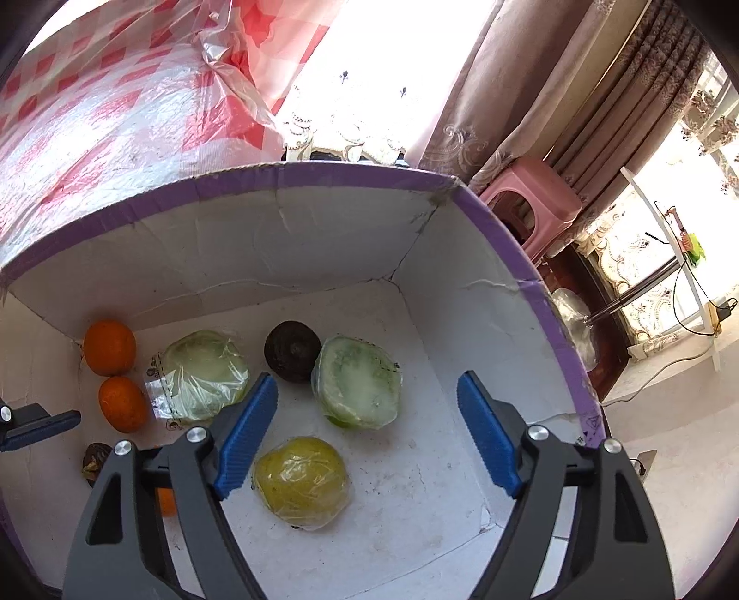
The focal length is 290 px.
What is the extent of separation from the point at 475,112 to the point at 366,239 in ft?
2.631

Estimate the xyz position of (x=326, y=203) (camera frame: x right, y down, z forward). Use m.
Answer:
(-0.023, -0.054, 0.147)

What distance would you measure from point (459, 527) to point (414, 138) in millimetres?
1100

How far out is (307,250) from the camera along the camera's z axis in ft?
0.581

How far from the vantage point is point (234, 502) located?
137mm

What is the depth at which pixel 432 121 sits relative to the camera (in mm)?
807

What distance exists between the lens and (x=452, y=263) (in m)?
0.179

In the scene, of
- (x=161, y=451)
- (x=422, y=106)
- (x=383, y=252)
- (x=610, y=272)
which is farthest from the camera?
(x=610, y=272)

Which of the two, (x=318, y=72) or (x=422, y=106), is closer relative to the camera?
(x=318, y=72)

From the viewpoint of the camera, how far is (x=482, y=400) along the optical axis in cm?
8.7

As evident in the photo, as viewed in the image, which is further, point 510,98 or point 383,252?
point 510,98

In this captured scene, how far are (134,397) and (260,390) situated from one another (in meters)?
0.116

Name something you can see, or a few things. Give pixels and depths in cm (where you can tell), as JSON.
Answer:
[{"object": "pink stool", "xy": [536, 205], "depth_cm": 74.4}, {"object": "red-and-white checked plastic sheet", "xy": [115, 120]}]

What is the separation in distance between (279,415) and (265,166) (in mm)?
151

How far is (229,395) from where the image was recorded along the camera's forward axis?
13.6 centimetres

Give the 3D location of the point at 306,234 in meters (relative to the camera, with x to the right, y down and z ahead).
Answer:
(-0.037, -0.042, 0.164)

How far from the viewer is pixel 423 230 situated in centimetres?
18.8

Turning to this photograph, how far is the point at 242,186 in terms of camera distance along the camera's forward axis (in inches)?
4.70
